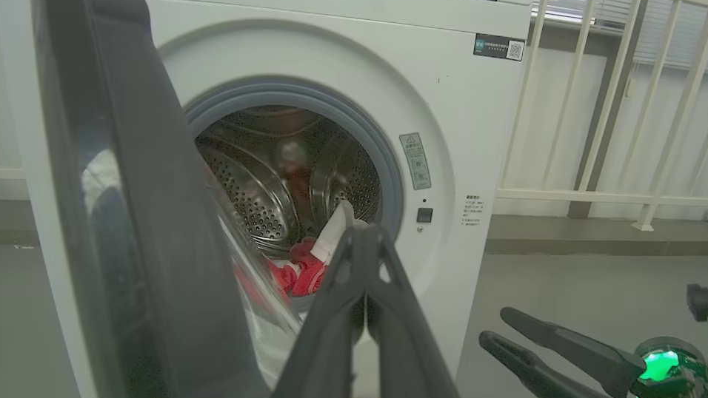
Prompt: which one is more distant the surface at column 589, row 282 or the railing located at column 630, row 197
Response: railing located at column 630, row 197

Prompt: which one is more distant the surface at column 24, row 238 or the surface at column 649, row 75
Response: surface at column 649, row 75

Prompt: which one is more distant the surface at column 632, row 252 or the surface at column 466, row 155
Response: surface at column 632, row 252

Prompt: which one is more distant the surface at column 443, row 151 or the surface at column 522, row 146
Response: surface at column 522, row 146

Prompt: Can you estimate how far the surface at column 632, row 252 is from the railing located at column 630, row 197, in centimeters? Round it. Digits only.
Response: 24

